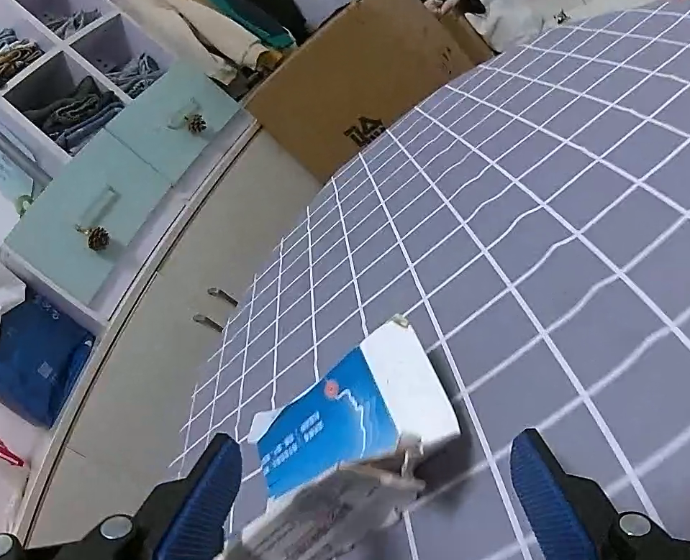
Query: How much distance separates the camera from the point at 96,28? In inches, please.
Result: The point at 96,28 sits about 38.8 in away.
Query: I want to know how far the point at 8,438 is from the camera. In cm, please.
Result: It's 85.4 cm away.
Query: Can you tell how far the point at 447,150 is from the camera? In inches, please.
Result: Maybe 12.6 in.
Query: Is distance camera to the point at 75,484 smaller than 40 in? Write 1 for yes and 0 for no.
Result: 1
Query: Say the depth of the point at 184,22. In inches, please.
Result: It's roughly 43.0 in from the lens.
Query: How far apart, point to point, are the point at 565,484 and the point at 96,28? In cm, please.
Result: About 142.6 cm apart.
